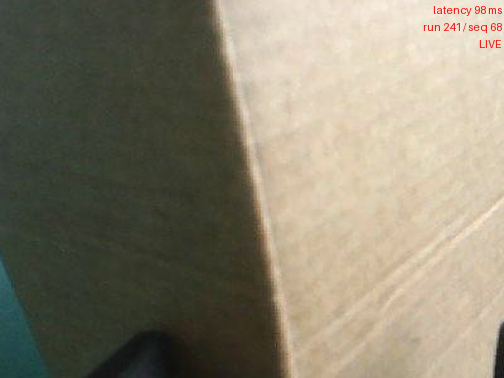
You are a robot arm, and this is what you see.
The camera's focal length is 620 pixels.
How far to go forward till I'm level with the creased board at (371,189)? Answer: 1.2 centimeters.
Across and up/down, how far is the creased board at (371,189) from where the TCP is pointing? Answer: 0.7 centimeters to the right and 3.3 centimeters up.
